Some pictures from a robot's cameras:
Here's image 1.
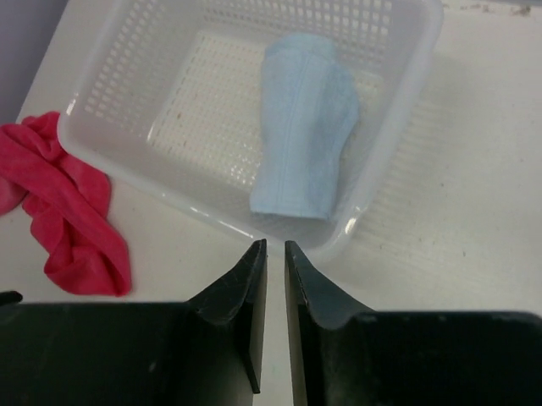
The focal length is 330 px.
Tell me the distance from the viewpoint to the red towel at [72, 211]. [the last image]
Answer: About 17.1 inches.
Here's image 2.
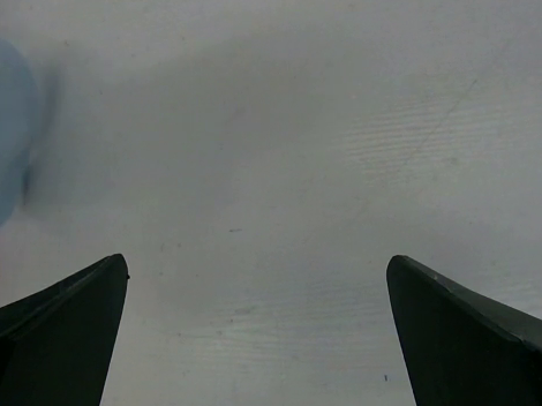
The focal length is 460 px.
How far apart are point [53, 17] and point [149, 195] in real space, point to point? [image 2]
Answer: About 6.8 inches.
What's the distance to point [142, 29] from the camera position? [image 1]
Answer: About 17.2 inches.
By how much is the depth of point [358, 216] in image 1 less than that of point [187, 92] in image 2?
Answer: 2.5 inches.
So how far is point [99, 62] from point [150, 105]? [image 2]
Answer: About 2.4 inches.
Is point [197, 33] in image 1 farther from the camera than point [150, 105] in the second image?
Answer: Yes.
